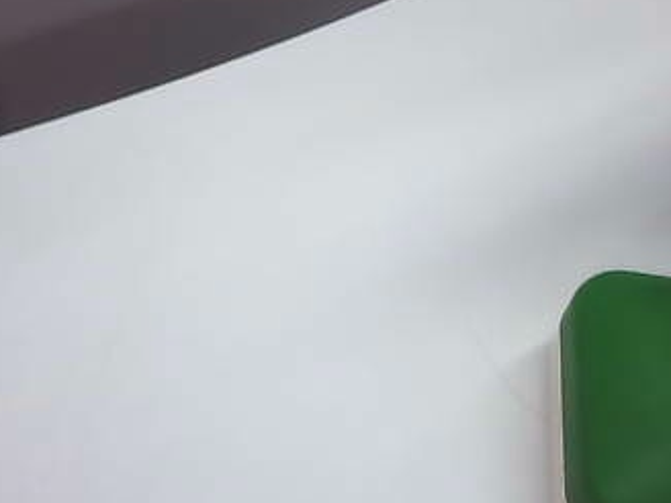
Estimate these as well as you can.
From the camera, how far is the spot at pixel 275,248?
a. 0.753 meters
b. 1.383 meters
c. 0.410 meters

c. 0.410 meters

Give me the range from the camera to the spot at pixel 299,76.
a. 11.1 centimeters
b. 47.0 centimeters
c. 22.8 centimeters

b. 47.0 centimeters

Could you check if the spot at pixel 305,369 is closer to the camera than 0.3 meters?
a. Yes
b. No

b. No

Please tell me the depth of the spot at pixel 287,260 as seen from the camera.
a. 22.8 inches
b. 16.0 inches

b. 16.0 inches

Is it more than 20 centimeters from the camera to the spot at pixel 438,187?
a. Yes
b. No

a. Yes

